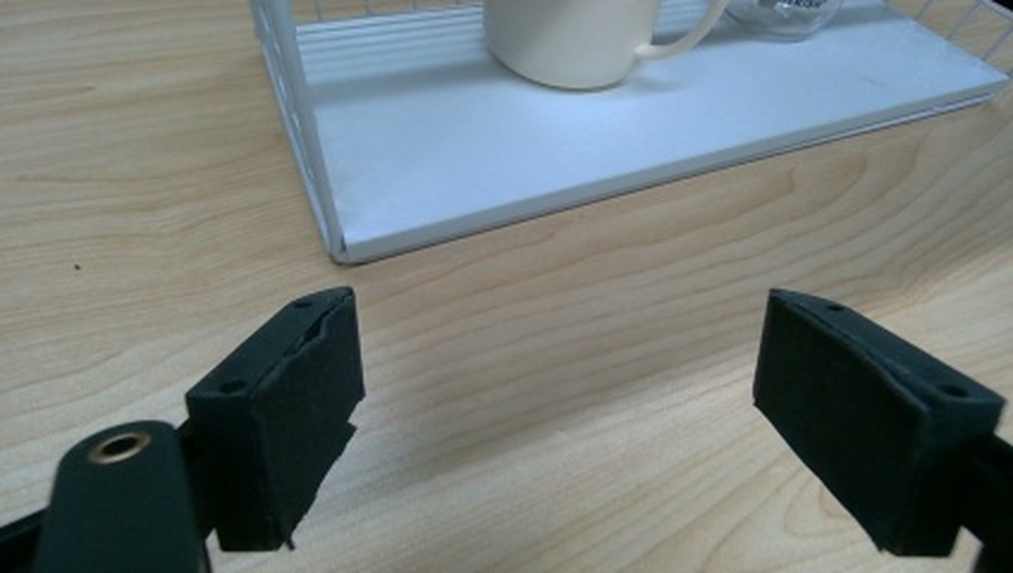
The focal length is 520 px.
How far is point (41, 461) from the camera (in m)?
0.144
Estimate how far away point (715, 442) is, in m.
0.169
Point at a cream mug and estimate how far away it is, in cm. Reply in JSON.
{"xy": [574, 41], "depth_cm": 23.0}
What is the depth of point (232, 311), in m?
0.179
